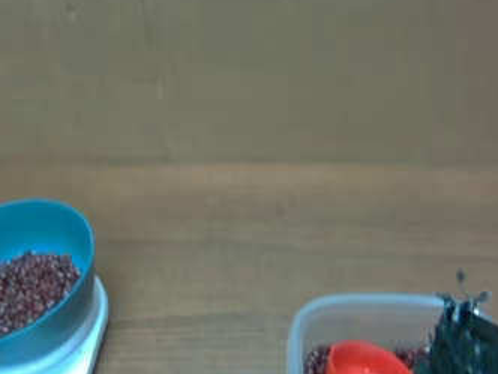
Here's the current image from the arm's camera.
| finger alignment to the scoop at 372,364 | 13.6 centimetres to the right / 24.4 centimetres down |
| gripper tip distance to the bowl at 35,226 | 44.9 centimetres |
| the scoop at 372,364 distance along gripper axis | 21.0 centimetres |
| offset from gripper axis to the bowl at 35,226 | 17.4 centimetres to the left / 21.0 centimetres down |
